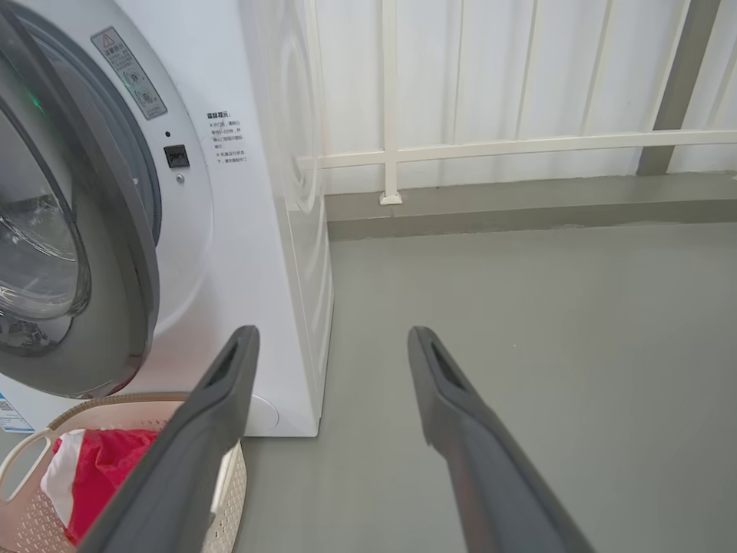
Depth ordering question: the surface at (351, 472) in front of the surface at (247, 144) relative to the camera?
no
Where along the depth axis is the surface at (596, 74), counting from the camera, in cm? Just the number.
126.9
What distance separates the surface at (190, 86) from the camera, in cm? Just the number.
34.6
